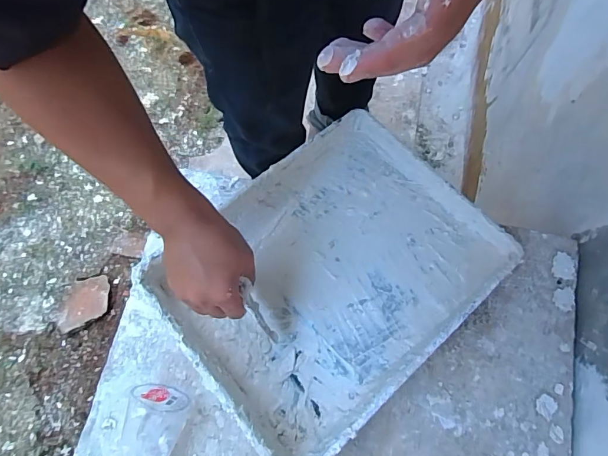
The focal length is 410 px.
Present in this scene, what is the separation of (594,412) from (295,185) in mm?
423

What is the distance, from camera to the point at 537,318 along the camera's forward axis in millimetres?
471

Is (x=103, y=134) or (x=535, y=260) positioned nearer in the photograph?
(x=103, y=134)

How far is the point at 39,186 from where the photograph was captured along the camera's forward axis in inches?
49.72

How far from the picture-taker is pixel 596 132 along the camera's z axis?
1.708ft

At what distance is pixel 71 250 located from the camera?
1.204 metres

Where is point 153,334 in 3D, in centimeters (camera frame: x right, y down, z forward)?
(-18.6, 13.3, 50.8)

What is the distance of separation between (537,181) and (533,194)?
21mm

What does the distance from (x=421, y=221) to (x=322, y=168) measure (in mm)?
145

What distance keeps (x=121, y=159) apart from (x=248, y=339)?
26.5cm

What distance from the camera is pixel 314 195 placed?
1.719 ft

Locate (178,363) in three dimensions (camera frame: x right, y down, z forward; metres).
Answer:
(-0.151, 0.165, 0.495)

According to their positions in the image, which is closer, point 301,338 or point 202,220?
point 202,220

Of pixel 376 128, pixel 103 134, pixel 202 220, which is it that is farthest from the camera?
pixel 376 128

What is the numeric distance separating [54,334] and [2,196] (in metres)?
0.461

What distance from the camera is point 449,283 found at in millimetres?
466

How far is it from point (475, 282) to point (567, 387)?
158 mm

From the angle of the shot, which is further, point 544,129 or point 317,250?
point 544,129

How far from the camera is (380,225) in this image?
0.506 metres

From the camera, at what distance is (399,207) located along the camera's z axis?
1.677ft

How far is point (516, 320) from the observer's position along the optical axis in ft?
1.553

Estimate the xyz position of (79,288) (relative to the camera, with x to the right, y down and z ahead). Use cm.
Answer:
(-62.2, 17.1, 115.2)

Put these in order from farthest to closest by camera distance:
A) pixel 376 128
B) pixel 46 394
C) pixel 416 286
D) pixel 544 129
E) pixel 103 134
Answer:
pixel 46 394
pixel 544 129
pixel 376 128
pixel 416 286
pixel 103 134
